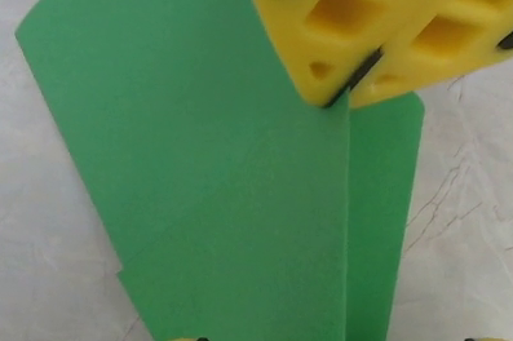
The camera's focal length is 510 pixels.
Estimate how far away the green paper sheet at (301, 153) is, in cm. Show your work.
Physical span ~ 9.8 cm
Edges: (118, 250), (413, 95)
Span in pixels = sqrt((413 - 118)**2 + (250 - 95)**2) = 333 px
Distance = focal length * physical span / span in pixels = 510 * 9.8 / 333 = 15.0 cm
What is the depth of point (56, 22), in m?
0.17
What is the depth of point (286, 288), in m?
0.12
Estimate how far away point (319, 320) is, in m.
0.12
